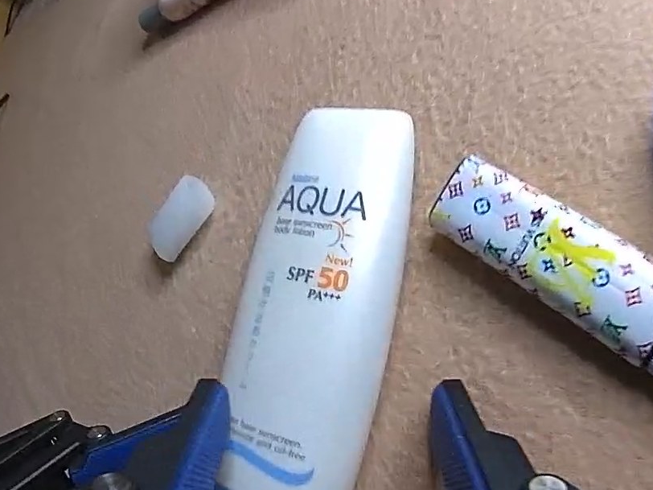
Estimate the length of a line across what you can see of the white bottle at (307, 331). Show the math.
Physical size ≈ 4.3 cm
Endpoints: (236, 315), (388, 350)
Size in pixels = √((388 − 236)² + (350 − 315)²) = 156 px
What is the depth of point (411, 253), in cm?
14.2
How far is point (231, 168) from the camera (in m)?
0.19
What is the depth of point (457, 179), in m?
0.13
